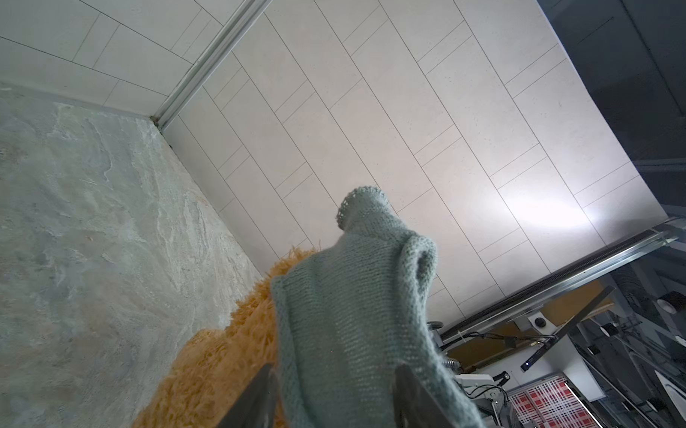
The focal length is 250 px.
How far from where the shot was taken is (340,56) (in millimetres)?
702

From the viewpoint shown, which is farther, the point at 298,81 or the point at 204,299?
the point at 298,81

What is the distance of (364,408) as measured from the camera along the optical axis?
102mm

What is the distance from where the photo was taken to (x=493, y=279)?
0.723 m

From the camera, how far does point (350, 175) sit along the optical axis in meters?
0.742

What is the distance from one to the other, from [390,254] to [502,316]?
0.769 m

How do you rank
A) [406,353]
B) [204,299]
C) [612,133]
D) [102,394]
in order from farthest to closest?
[612,133], [204,299], [102,394], [406,353]

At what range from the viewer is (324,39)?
0.702 meters

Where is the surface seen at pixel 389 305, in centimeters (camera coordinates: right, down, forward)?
(2.1, 4.0, 11.3)

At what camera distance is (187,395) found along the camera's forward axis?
0.165 meters

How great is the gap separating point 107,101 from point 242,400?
87.0cm

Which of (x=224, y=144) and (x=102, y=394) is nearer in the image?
(x=102, y=394)

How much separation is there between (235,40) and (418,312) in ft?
2.847

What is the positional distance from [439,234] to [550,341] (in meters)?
0.335

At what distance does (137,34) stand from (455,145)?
794 millimetres

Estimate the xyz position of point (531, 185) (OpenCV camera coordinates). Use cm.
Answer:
(48.8, -6.7, 67.6)

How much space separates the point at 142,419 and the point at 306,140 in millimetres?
667

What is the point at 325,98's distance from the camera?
2.369 ft

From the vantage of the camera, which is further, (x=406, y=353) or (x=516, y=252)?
(x=516, y=252)

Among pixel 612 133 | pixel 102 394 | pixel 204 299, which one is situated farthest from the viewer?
pixel 612 133

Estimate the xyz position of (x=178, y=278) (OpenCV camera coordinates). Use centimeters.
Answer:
(-35.6, 13.1, 52.1)

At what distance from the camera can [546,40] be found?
0.632 m

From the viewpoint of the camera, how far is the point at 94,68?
56.3 centimetres
